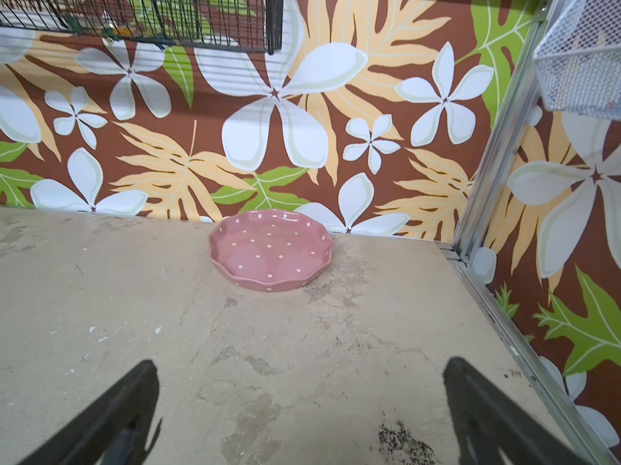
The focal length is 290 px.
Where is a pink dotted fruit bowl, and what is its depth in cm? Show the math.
Location: (270, 247)
Endpoints: (209, 250), (332, 250)
Apparent size = 332 − 209 = 123 px
True size ≈ 19.0 cm
Distance from the camera = focal length × true size / apparent size = 290 × 19.0 / 123 = 44.8 cm
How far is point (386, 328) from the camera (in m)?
0.353
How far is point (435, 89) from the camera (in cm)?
45.5
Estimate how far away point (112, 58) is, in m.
0.449
